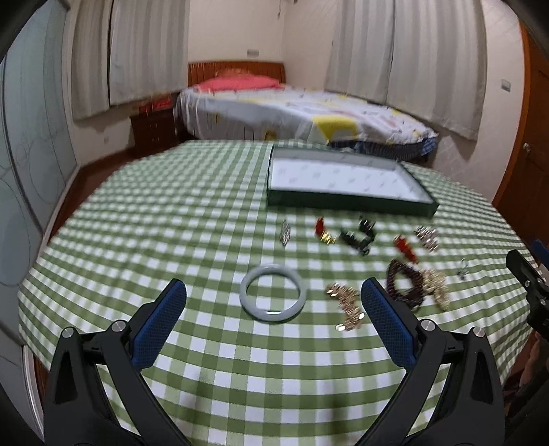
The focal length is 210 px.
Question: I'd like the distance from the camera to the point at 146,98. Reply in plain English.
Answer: I'd estimate 169.1cm.

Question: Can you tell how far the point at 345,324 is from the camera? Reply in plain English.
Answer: 18.8cm from the camera.

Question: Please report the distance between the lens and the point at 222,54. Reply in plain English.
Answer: Looks like 194.4cm.

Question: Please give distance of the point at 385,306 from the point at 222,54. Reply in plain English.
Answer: My estimate is 290.7cm.

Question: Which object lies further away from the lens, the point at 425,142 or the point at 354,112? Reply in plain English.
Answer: The point at 425,142 is deeper.

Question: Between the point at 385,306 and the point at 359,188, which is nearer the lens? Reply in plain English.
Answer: That would be the point at 385,306.

